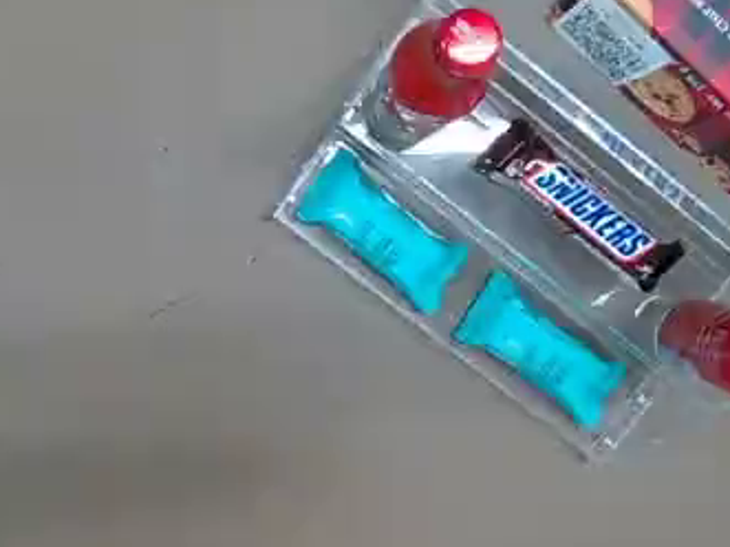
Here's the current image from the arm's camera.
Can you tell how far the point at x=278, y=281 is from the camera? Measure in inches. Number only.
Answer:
24.9
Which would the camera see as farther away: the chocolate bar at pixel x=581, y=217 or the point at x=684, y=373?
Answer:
point at x=684, y=373
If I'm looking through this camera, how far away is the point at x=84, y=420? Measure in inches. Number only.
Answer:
24.7
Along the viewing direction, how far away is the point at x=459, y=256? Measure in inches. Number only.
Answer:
24.0
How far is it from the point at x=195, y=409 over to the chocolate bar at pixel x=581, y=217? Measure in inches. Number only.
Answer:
12.2
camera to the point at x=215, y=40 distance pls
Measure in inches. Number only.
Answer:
24.4
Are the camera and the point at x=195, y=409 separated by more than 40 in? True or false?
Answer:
false
